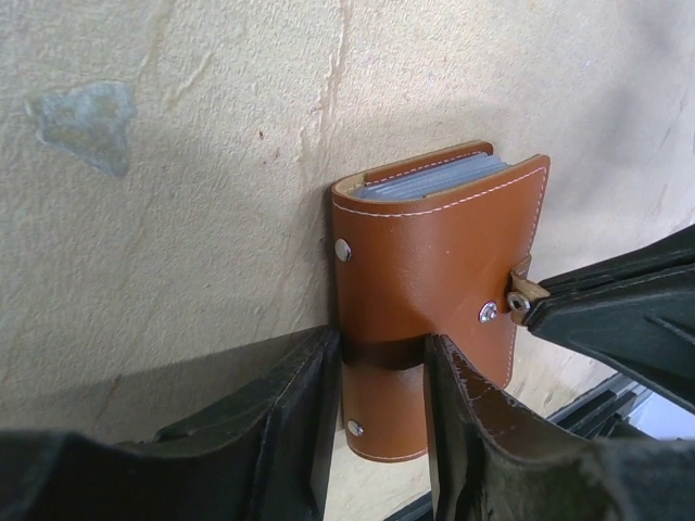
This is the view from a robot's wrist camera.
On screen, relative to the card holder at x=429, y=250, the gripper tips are lower.
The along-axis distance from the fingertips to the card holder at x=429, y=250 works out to 0.9 cm.
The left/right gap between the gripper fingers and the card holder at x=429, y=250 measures 1.4 cm right.
